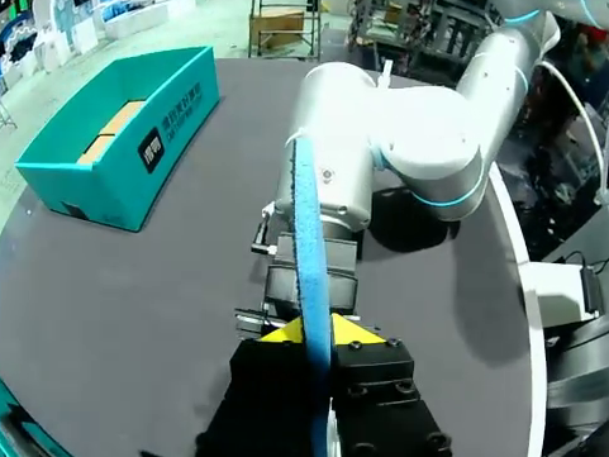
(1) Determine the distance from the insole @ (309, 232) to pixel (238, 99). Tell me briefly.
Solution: Somewhere around 57.1 cm.
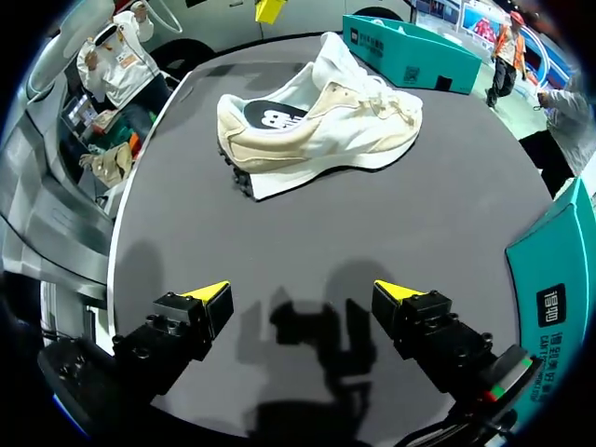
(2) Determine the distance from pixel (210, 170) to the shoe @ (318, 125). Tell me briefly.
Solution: Somewhere around 18.8 cm.
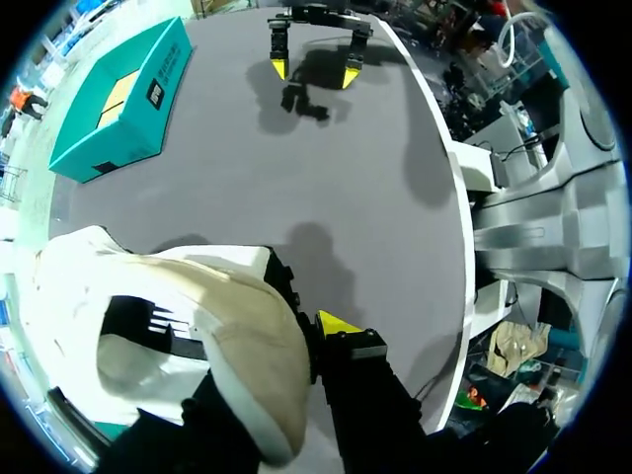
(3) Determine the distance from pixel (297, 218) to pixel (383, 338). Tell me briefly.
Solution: Somewhere around 26.3 cm.
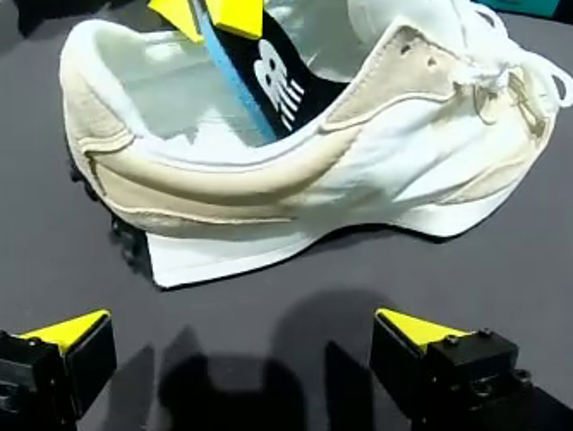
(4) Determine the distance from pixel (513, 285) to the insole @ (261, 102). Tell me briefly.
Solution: Somewhere around 17.6 cm.
